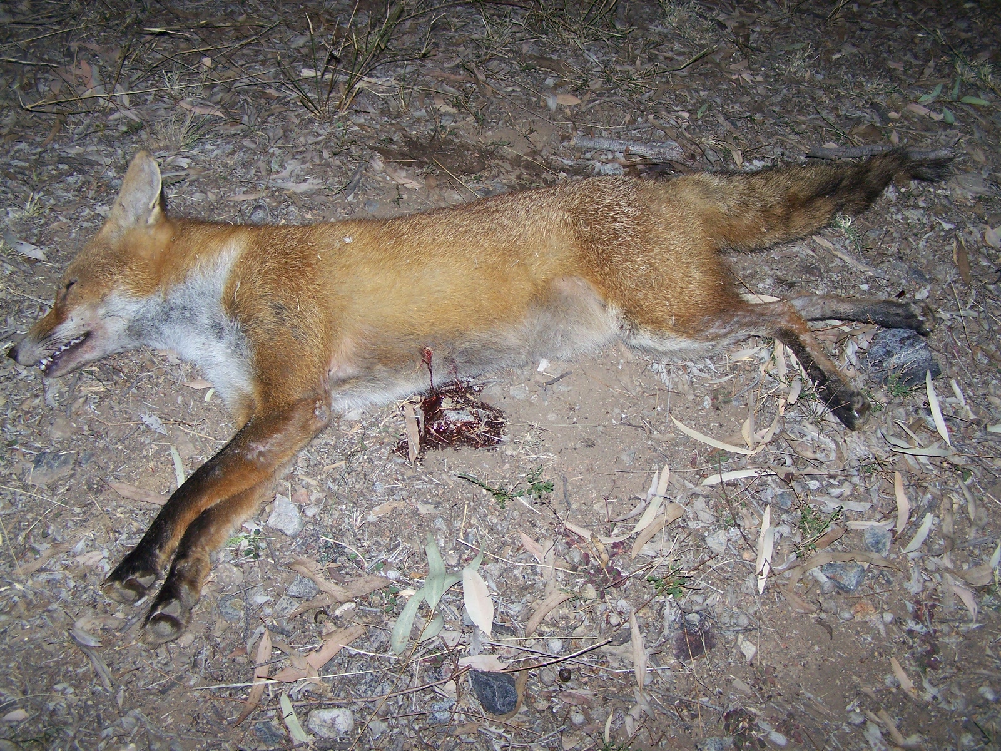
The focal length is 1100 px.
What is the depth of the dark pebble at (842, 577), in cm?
99.1
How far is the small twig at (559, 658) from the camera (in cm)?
94.9
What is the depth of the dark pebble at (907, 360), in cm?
112.2
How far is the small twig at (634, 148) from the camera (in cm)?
135.5
